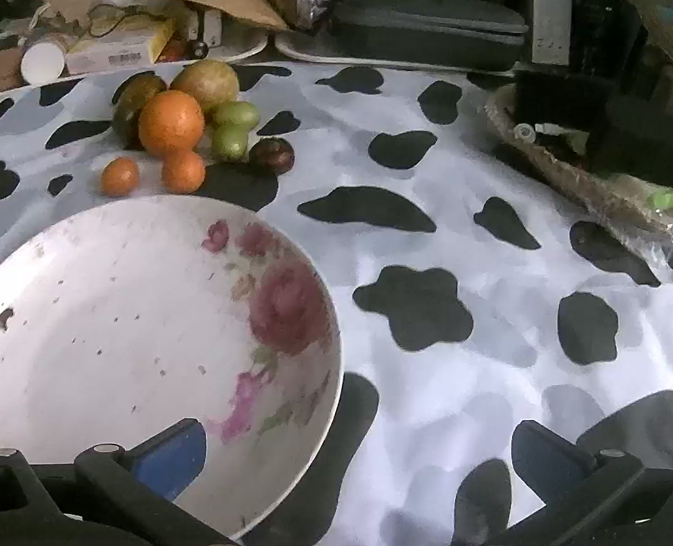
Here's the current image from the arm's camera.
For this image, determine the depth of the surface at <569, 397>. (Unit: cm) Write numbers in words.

Twenty-two centimetres.

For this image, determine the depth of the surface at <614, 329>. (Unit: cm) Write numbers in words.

Twenty-five centimetres.

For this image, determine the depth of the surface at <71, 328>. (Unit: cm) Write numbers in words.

Twenty-two centimetres.

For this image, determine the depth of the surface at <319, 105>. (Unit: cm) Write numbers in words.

Thirty-nine centimetres.

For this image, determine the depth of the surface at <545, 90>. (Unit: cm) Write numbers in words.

Thirty-six centimetres.

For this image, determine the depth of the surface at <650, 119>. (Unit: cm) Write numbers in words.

Thirty-one centimetres.

